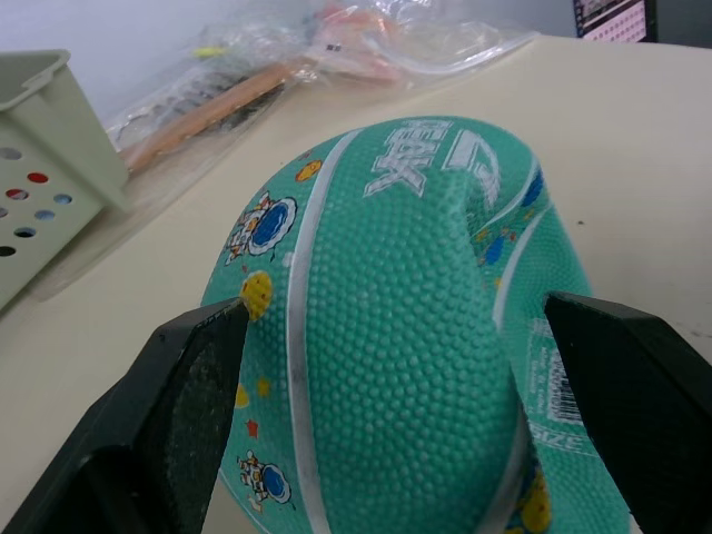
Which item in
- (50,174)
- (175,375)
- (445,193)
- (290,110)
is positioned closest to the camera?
(175,375)

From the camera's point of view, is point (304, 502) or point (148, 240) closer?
point (304, 502)

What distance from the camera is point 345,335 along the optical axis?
0.09 m

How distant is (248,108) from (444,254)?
1.456 ft

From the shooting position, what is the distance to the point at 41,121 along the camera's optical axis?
285mm

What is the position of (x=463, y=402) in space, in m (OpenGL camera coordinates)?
(0.018, -0.023, -0.074)

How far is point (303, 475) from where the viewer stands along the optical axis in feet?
0.30

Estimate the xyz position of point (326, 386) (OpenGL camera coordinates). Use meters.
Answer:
(-0.006, -0.024, -0.086)

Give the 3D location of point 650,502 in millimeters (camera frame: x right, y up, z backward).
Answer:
(46, -38, -68)

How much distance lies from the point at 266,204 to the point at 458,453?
3.16 inches

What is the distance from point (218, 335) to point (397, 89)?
45.6 centimetres

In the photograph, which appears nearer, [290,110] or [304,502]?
[304,502]

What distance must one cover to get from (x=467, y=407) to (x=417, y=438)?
1.0cm

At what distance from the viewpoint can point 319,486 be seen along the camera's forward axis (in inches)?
3.54

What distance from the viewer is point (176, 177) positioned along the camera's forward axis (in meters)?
0.40

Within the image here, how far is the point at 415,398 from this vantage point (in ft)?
0.25

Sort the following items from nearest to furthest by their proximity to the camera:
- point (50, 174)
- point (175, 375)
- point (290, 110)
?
point (175, 375), point (50, 174), point (290, 110)

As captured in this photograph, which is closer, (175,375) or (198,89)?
(175,375)

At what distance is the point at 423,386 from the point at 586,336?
0.04 m

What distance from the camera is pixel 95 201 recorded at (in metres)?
0.34

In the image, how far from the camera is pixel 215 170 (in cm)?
41.1

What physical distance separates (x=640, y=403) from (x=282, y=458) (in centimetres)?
7.1

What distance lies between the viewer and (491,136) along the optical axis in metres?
0.12
